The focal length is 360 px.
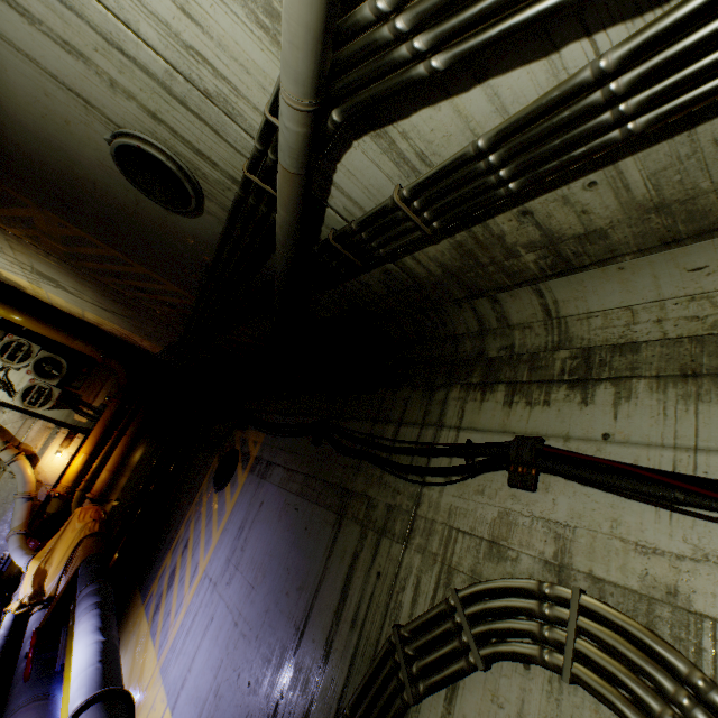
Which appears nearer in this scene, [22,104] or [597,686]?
[597,686]

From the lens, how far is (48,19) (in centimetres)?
233

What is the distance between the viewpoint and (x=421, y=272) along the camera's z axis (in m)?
3.33

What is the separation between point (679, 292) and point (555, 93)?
1.61 metres

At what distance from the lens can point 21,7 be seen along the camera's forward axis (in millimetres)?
2312

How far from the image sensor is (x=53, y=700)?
18.4 ft

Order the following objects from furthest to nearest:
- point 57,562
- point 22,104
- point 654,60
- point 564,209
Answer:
point 57,562
point 22,104
point 564,209
point 654,60

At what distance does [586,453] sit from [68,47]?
4492 mm

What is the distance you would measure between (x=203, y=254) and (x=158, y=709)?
6025mm

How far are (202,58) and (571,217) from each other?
251 centimetres

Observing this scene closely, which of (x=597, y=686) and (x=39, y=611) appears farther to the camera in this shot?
(x=39, y=611)

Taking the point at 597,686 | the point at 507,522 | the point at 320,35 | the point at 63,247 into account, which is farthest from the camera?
the point at 63,247

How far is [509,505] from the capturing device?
2.65m

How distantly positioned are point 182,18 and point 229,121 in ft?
1.90

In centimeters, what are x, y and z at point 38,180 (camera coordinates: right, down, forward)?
(-380, -212, 426)

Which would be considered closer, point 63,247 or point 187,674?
point 187,674

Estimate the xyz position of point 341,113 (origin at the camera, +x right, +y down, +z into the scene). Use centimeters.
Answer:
(-10, -140, 205)

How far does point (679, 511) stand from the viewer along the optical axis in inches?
75.5

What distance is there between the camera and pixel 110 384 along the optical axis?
11.8m

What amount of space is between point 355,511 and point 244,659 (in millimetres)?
2128

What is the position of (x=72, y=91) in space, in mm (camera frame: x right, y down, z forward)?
(-2247, -2098, 2814)

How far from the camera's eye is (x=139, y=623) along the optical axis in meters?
6.61

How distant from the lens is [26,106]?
10.3 ft
